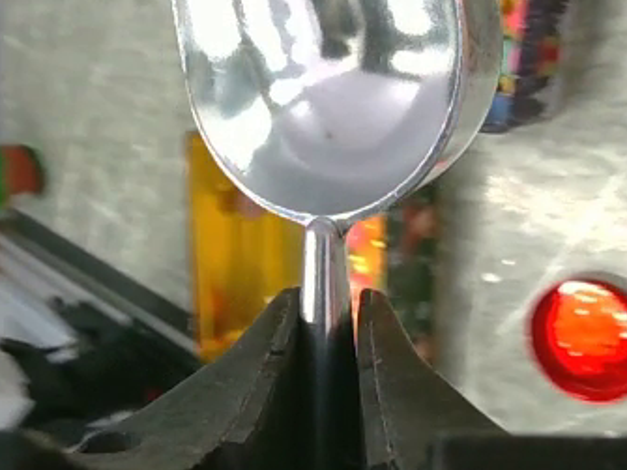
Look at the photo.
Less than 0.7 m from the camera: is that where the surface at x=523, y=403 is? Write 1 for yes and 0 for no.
1
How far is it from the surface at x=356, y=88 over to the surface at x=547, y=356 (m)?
0.302
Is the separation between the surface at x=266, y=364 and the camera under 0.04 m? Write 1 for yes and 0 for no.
0
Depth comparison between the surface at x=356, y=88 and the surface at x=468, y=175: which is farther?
surface at x=468, y=175
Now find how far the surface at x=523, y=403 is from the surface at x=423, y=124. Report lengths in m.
0.333
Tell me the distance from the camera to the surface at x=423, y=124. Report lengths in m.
0.121
